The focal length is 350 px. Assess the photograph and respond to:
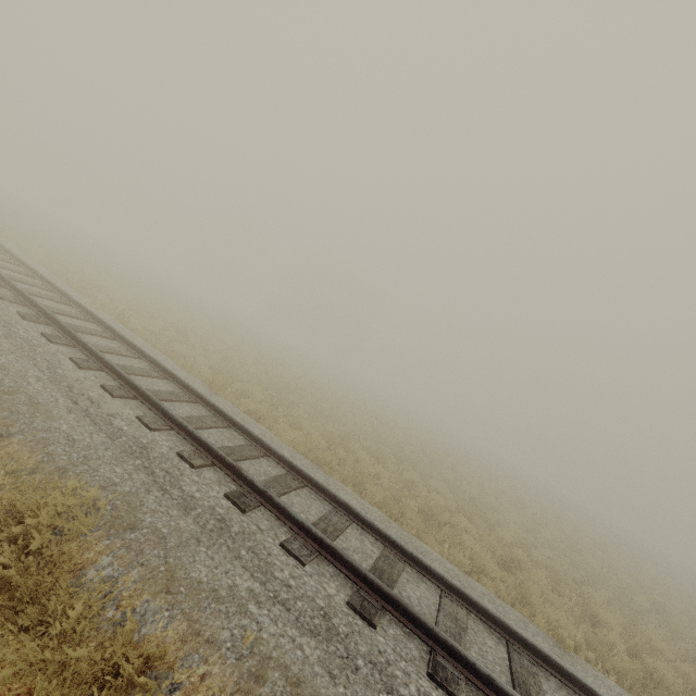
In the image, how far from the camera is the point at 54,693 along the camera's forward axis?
7.34 feet

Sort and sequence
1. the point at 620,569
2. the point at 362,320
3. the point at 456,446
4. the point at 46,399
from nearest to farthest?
the point at 46,399 < the point at 620,569 < the point at 456,446 < the point at 362,320

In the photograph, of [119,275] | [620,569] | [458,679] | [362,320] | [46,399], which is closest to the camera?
[458,679]

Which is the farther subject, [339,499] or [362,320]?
[362,320]

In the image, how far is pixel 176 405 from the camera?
720cm

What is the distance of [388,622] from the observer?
4.28 meters

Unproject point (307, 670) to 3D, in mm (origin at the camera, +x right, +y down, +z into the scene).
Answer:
(-386, 3053, 3295)

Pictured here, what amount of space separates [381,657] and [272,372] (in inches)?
591

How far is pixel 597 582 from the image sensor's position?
12.9 meters

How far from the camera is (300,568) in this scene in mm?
4383

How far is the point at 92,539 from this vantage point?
11.3ft

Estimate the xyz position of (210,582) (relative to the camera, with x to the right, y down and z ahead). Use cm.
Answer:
(-145, 247, 367)

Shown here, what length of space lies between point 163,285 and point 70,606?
114 feet

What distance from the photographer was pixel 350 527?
20.0ft

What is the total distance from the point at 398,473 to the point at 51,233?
30624 millimetres

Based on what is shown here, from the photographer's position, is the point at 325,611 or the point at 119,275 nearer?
the point at 325,611

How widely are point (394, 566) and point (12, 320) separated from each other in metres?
8.61

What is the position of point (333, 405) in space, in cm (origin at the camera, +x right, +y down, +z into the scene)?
(-80, 310, 1889)

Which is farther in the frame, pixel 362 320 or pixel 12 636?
pixel 362 320

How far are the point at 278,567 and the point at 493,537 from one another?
29.7ft

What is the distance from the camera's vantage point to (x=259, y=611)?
364 centimetres
